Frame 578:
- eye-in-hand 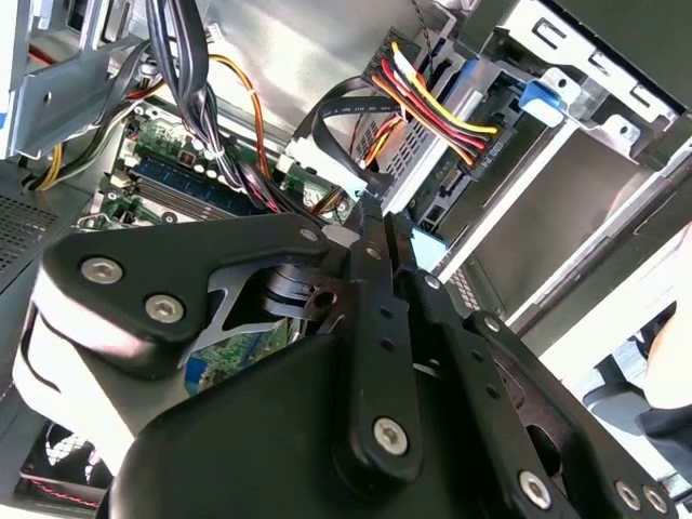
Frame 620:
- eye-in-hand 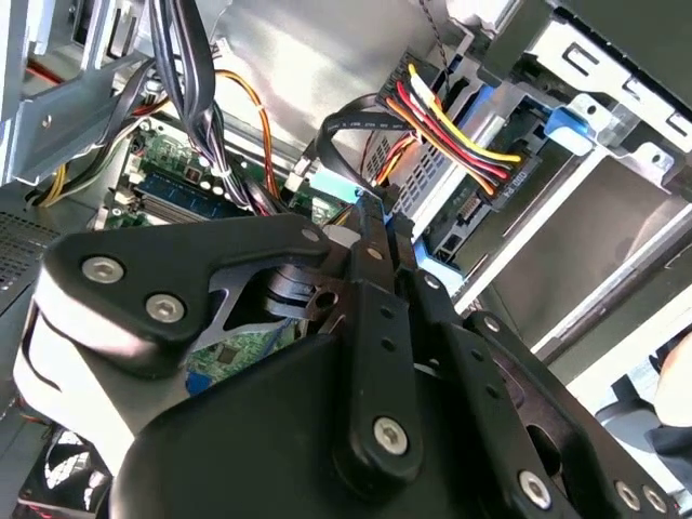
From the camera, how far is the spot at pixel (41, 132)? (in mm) 163 mm
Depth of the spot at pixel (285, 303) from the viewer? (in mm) 110 mm
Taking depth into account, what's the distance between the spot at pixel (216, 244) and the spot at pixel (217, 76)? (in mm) 209 mm
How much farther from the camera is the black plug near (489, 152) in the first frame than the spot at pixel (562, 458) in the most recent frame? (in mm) 78 mm
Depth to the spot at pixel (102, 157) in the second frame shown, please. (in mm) 292 mm
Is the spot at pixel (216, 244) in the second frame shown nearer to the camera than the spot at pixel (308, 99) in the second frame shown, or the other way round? the spot at pixel (216, 244) in the second frame shown
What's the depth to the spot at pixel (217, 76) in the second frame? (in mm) 264 mm
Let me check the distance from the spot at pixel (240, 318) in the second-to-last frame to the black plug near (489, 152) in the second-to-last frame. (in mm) 116 mm
